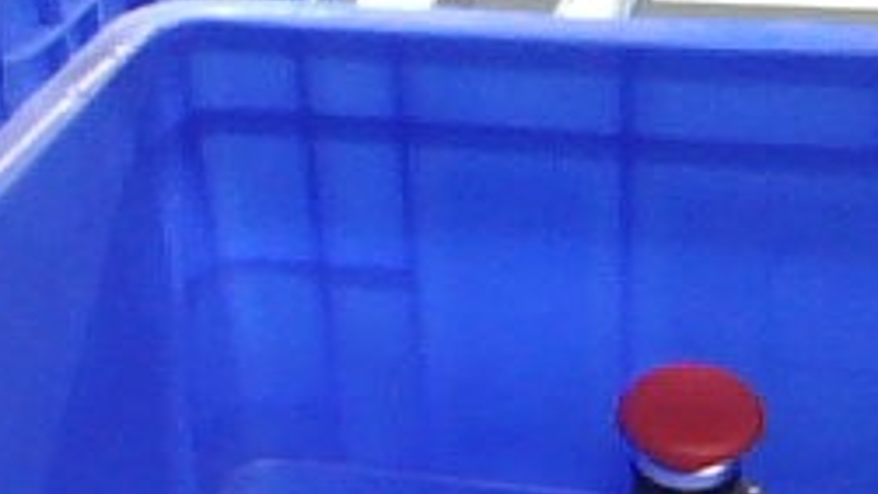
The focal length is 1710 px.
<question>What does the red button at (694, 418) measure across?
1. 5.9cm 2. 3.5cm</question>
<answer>2</answer>
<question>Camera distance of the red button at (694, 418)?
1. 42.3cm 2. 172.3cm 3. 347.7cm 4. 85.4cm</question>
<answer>1</answer>
